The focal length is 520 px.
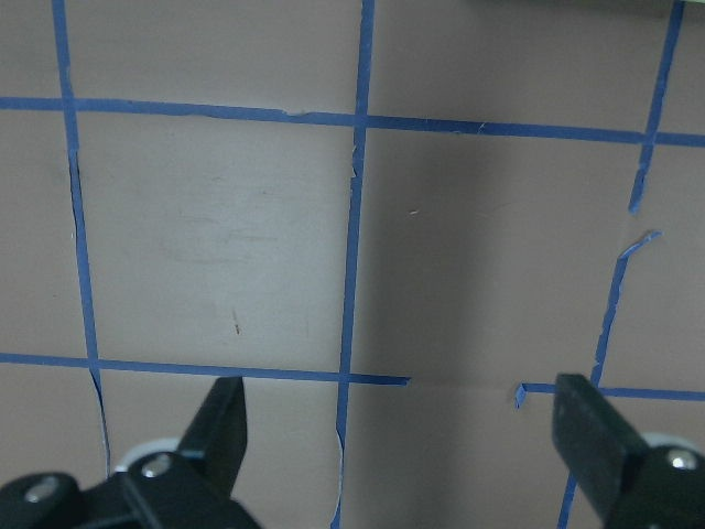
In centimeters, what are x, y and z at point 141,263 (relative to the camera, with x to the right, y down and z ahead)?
(-19.5, 0.1, 45.7)

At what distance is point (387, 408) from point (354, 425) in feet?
0.124

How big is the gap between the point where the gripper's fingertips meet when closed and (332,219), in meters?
0.297

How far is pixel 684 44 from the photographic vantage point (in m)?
0.402

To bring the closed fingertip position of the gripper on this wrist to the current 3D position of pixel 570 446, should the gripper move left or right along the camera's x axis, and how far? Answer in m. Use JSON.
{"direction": "right", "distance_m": 0.042}

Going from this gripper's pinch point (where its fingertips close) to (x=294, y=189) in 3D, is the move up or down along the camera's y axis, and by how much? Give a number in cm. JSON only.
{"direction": "up", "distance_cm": 10.1}

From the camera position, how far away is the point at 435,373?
1.604 feet

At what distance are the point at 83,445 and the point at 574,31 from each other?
58.6cm

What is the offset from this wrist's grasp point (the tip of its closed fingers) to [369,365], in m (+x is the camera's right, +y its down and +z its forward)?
(-0.004, 0.058, 0.328)

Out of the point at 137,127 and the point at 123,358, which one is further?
the point at 123,358

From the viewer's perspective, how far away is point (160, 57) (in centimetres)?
40.7

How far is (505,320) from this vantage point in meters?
0.472

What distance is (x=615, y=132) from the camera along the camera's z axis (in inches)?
16.63

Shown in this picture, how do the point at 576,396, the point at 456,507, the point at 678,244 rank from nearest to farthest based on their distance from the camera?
1. the point at 576,396
2. the point at 678,244
3. the point at 456,507

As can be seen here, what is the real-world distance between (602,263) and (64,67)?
18.84 inches

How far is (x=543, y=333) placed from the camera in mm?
476

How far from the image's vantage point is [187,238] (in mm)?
449

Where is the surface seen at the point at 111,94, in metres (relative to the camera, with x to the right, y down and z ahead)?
(-0.201, -0.136, 0.415)

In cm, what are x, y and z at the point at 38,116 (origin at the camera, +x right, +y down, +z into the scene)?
(-26.5, -12.0, 42.1)

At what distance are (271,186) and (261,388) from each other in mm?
195

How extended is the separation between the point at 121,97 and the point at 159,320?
0.640 feet

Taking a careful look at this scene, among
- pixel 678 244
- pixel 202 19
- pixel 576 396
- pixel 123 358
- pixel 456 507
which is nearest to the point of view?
pixel 576 396

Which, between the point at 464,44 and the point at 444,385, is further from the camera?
the point at 444,385

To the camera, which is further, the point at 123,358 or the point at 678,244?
the point at 123,358

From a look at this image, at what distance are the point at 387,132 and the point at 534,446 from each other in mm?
339

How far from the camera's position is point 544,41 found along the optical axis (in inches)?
15.83

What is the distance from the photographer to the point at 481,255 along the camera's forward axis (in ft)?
1.490
